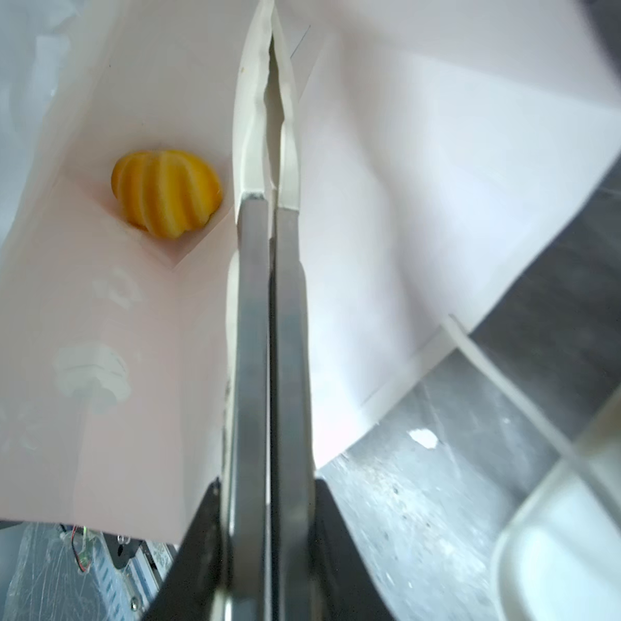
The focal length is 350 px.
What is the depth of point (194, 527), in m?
0.07
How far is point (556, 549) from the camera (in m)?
0.14
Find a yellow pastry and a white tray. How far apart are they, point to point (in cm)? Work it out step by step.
Yellow pastry: at (163, 184), depth ≈ 27.7 cm
White tray: at (567, 570), depth ≈ 13.8 cm
Offset in the image plane ≈ 27.4 cm
Depth offset = 27.7 - 13.8 = 13.9 cm
Distance = √(offset in the image plane² + depth offset²) = √(27.4² + 13.9²) = 30.7 cm
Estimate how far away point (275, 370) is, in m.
0.08
